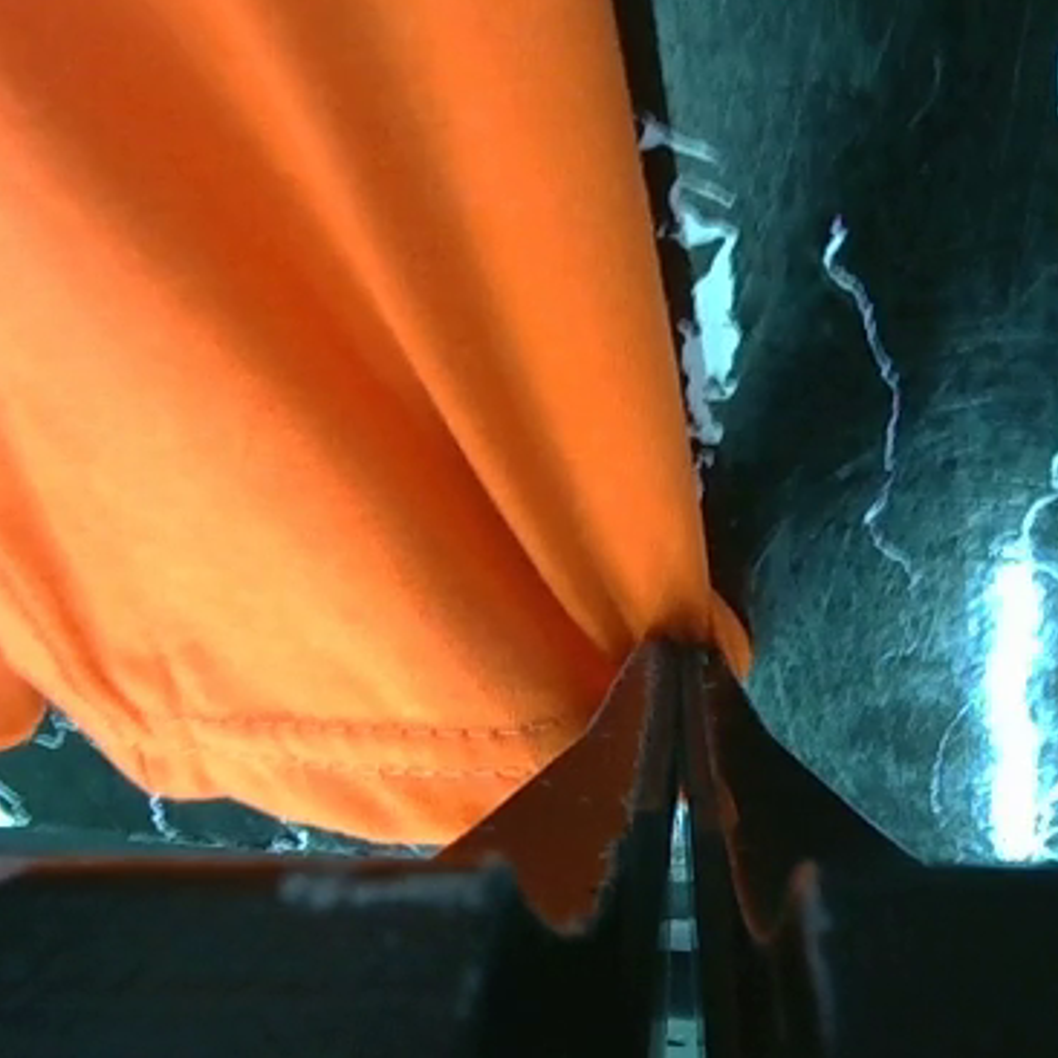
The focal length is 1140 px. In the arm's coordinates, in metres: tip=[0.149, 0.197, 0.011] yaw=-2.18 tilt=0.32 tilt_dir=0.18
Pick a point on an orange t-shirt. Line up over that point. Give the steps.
Orange t-shirt: at (221, 391)
Going straight down, the gripper lands at: (684, 653)
Error right in the picture ≈ -0.051 m
Error up in the picture ≈ 0.041 m
Picture right, in the arm's axes = (cos(yaw), sin(yaw)) = (cos(-2.18), sin(-2.18)) = (-0.572, -0.820)
Picture up, in the arm's axes = (-sin(yaw), cos(yaw)) = (0.820, -0.572)
Move = error right × picture right + error up × picture up = -0.051 × (-0.572, -0.820) + 0.041 × (0.820, -0.572) = (0.063, 0.018) m
Target = tip + move = (0.149, 0.197) + (0.063, 0.018) = (0.212, 0.215) m
Distance to move = √(0.063² + 0.018²) = 0.066 m
Lined up before the move (within 0.02 m)? 0.066 ≥ 0.02, so no
